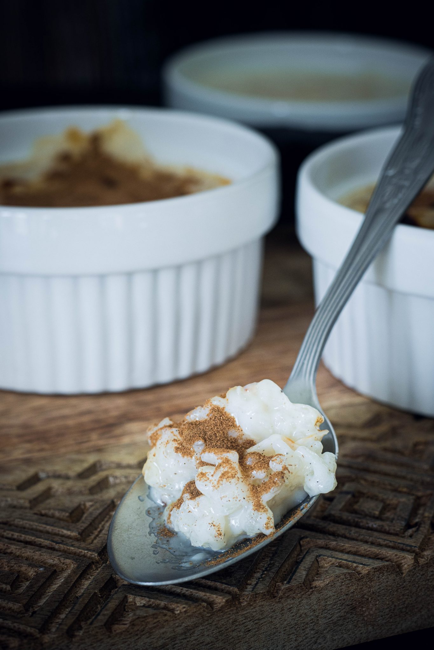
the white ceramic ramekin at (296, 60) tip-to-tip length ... 9.9 cm.
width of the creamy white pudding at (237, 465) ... 3.7 cm.
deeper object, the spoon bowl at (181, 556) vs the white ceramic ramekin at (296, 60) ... The white ceramic ramekin.
